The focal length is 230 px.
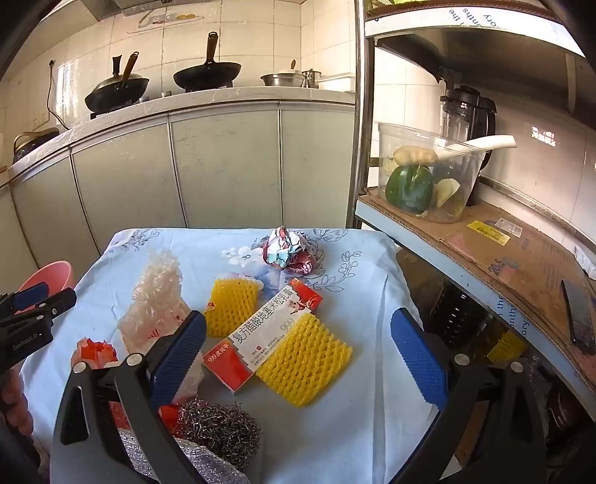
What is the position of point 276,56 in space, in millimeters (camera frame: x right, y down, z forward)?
(-132, -1158, 1037)

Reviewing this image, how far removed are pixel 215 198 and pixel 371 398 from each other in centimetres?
79.7

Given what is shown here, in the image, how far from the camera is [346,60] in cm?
79.9

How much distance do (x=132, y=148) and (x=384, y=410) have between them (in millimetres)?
875

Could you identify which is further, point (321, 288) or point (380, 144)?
point (380, 144)

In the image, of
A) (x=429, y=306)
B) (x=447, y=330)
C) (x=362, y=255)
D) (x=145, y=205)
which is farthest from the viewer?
(x=145, y=205)

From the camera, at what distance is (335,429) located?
0.14 meters

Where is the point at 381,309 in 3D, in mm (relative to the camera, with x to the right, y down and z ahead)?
(96, 73, 245)

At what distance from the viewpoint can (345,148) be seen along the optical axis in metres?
0.94

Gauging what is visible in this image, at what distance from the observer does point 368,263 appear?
0.31 meters

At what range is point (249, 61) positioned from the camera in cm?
99.5

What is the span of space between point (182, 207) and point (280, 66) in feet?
3.47

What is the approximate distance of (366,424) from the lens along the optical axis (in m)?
0.14

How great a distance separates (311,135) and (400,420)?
91.7 cm

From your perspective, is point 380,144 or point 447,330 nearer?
point 380,144

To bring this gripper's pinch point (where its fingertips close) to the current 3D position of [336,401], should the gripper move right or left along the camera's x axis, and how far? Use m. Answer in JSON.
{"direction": "right", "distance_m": 0.031}

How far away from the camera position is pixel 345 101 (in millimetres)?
810

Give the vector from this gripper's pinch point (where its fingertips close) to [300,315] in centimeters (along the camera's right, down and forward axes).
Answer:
(0.0, 3.2, 9.1)

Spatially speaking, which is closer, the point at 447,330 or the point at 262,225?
the point at 447,330

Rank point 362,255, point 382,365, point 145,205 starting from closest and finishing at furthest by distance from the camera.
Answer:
point 382,365, point 362,255, point 145,205

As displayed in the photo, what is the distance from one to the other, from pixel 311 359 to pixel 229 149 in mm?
746

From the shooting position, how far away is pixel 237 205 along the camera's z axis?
849mm

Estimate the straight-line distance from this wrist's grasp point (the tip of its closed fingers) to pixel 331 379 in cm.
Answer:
9.4

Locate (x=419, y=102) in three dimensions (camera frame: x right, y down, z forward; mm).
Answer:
(419, -498, 599)

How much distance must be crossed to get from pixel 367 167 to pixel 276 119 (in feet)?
1.60

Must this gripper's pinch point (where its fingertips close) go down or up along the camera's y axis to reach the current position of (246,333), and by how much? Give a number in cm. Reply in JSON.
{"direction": "down", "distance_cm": 4.2}

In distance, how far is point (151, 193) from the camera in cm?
66.5
